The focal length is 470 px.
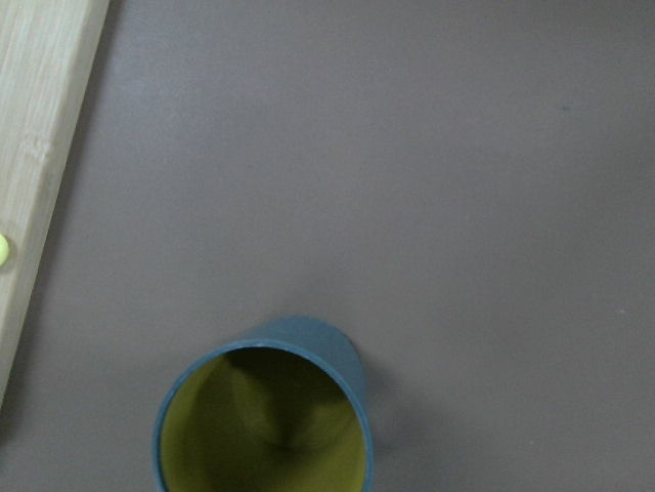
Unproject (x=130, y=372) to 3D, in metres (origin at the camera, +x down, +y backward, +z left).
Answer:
(0.074, -0.274, 0.115)

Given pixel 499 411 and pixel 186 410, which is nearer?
pixel 186 410

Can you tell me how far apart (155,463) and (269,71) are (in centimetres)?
20.8

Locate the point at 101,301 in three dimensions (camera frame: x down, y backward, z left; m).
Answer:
(0.033, -0.276, 0.132)

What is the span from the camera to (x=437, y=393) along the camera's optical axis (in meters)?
0.26

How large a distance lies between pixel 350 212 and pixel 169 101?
0.12 meters

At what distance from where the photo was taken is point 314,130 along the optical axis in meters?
0.27

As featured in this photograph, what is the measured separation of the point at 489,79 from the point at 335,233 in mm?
121

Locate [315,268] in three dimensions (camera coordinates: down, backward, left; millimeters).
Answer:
(13, -269, 7)

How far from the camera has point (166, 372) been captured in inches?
10.75

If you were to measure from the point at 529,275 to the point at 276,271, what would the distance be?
0.461 ft

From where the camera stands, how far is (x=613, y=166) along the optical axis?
0.847 ft

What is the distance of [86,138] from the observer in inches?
10.97

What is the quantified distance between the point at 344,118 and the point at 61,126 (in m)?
0.16

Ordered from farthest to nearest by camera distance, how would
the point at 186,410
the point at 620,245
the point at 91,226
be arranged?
the point at 91,226 → the point at 620,245 → the point at 186,410

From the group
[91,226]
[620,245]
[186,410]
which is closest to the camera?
[186,410]

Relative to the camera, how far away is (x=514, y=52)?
0.862 ft

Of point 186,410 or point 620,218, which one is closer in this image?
point 186,410

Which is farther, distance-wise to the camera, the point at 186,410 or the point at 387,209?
the point at 387,209

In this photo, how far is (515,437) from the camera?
26.0cm

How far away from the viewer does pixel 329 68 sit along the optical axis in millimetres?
270

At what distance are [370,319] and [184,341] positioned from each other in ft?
0.35

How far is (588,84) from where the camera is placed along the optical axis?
0.852ft
